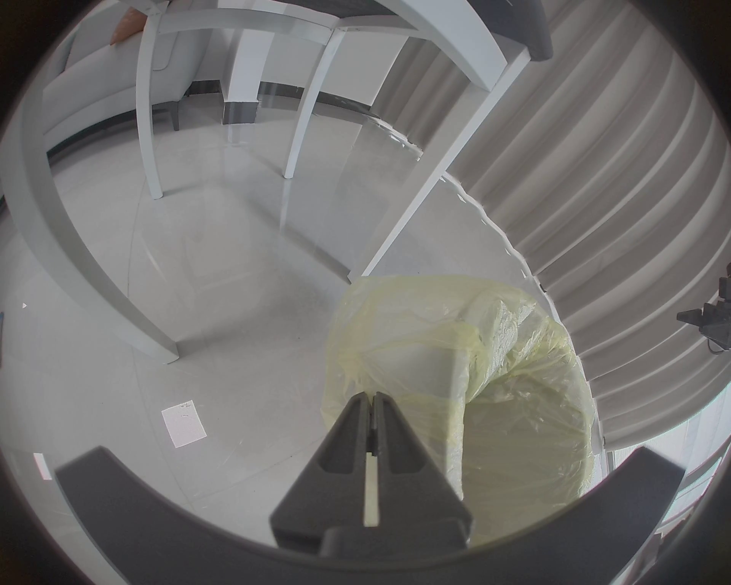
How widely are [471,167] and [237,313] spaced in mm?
1481

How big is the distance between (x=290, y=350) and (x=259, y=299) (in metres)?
0.10

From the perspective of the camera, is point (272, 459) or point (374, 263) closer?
point (272, 459)

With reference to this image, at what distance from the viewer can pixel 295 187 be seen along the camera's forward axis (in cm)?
47.3

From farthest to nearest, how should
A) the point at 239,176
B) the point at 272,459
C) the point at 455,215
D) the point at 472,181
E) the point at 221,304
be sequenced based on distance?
the point at 472,181 > the point at 455,215 > the point at 239,176 > the point at 221,304 > the point at 272,459

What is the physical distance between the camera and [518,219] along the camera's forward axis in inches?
38.49

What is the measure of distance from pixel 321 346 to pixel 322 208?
345 mm

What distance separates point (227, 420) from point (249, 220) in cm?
36.3

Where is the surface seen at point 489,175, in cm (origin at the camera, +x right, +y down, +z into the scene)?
(75.1, -72.0, 97.1)

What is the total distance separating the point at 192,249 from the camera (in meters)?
0.28

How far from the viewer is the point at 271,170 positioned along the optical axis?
47.2 cm

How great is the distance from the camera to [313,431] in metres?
0.23

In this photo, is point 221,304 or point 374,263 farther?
point 374,263

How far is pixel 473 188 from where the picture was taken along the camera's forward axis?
1071mm

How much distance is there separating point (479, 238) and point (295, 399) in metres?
0.96

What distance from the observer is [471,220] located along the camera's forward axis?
929 mm

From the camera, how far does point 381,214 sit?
568mm

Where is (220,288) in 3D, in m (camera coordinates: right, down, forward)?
(-0.233, -0.009, 0.274)

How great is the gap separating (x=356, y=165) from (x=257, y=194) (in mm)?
454

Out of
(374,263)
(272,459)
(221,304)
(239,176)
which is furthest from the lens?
(239,176)

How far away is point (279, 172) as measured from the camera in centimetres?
47.8

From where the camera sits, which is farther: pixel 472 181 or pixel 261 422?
pixel 472 181

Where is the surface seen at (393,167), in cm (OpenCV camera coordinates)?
(13.0, -60.5, 84.5)
